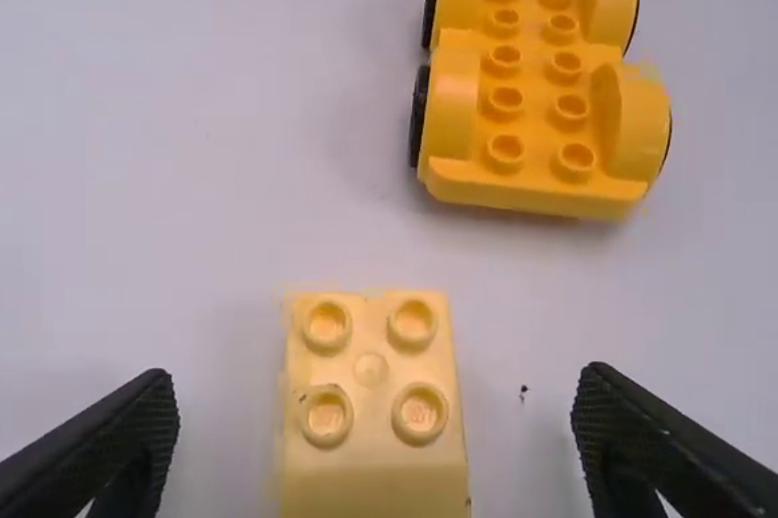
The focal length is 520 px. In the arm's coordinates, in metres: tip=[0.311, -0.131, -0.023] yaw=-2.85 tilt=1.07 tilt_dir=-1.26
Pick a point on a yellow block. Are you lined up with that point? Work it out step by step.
Yellow block: pixel (370, 369)
Where the gripper would land if it went straight down: (377, 395)
Gap right in the image: about -0.001 m
Gap up in the image: about 0.003 m
Image right, in the arm's axes = (cos(yaw), sin(yaw)) = (cos(-2.85), sin(-2.85)) = (-0.958, -0.287)
Image up, in the arm's axes = (-sin(yaw), cos(yaw)) = (0.287, -0.958)
Move = gap right * image right + gap up * image up = -0.001 * (-0.958, -0.287) + 0.003 * (0.287, -0.958) = (0.002, -0.003) m
Goal = tip + move = (0.311, -0.131) + (0.002, -0.003) = (0.313, -0.134) m
Distance to move = sqrt(0.002^2 + (-0.003)^2) = 0.004 m
Lined up (within 0.02 m)? 0.004 < 0.02, so yes
